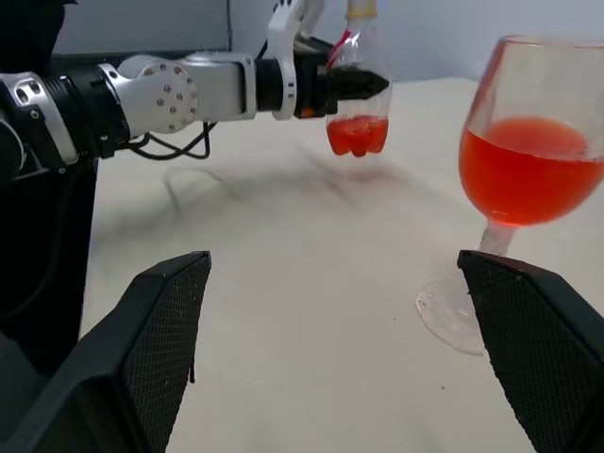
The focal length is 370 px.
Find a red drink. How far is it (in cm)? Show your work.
Position in the image: (360, 136)
Edge pixels: (328, 136), (386, 136)
Size in pixels = 386 - 328 = 58 px
Physical size: about 6.3 cm
Depth = focal length * physical size / size in pixels = 370 * 6.3 / 58 = 40.2 cm
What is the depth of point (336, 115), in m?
0.389
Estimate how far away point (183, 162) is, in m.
0.444
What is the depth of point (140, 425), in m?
0.061
